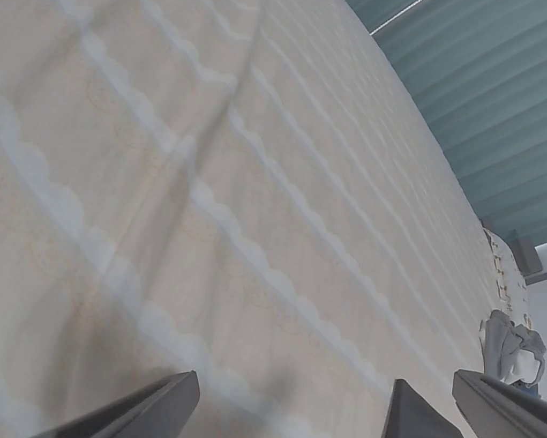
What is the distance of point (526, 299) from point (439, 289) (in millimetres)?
1074

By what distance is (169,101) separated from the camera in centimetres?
18.5

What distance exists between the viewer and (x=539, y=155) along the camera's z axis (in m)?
1.120

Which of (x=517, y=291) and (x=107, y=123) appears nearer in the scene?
(x=107, y=123)

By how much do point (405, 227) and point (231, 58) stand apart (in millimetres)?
325

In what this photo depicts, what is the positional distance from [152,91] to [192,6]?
0.464 ft

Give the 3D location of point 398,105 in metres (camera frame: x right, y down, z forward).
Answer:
(0.371, -0.356, 0.766)

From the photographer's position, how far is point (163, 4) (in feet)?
0.707

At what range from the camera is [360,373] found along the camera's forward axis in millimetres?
205

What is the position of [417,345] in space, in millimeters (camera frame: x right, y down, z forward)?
(171, 153, 286)

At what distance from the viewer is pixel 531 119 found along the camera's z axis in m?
1.065

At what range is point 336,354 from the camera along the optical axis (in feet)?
0.644

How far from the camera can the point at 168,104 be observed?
18.4cm

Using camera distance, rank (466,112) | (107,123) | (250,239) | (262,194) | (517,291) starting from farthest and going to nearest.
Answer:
(466,112), (517,291), (262,194), (250,239), (107,123)

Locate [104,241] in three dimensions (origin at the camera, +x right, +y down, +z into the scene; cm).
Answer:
(-8.2, 1.0, 12.6)

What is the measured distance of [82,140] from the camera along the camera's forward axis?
13.7 centimetres

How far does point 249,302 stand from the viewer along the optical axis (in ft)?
0.548

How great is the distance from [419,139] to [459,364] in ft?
2.198

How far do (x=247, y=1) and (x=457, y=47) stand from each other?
1382 millimetres

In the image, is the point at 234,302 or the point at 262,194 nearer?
the point at 234,302

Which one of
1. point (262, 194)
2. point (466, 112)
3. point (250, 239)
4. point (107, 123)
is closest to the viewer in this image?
point (107, 123)

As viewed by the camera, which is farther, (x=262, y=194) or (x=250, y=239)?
(x=262, y=194)

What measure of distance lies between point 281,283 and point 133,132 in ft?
0.443
